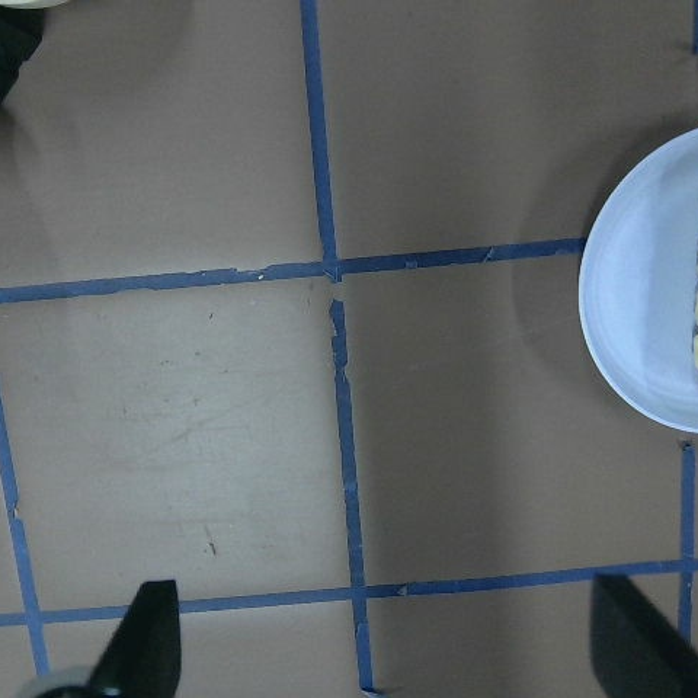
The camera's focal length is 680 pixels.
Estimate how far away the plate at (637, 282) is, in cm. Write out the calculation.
Actual size ≈ 19.7 cm
Edge pixels: (683, 134), (683, 429)
Apparent size = 429 − 134 = 295 px
Distance = focal length × actual size ÷ apparent size = 680 × 19.7 ÷ 295 = 45.4 cm
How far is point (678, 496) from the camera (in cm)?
49.6
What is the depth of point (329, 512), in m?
0.49
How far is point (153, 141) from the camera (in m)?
0.43
